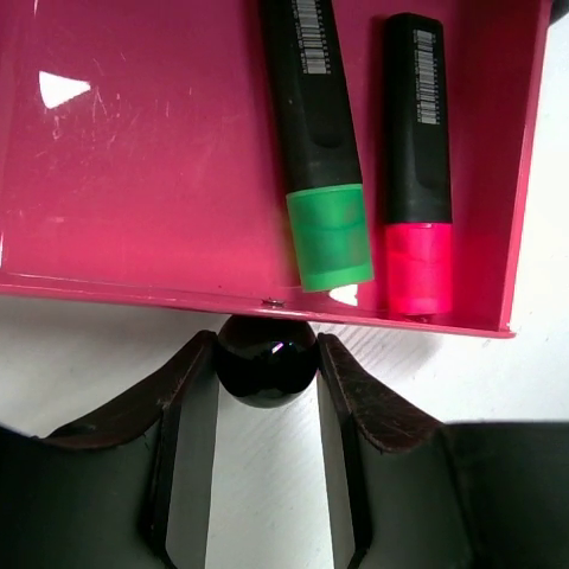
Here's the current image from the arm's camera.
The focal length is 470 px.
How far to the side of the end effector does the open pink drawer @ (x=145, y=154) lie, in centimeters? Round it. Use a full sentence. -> Taken left-right from the claw, the open pink drawer @ (x=145, y=154) is located 4 centimeters left.
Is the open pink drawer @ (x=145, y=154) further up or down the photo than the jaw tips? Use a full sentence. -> The open pink drawer @ (x=145, y=154) is further up in the photo.
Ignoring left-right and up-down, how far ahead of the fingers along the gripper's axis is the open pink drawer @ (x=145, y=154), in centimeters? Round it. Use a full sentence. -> Measured along the approach axis, the fingertips are short of the open pink drawer @ (x=145, y=154) by 4 centimeters.
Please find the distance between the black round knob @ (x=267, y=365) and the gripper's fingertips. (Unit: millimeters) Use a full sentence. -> From the end effector fingertips to the black round knob @ (x=267, y=365) it is 24 millimeters.
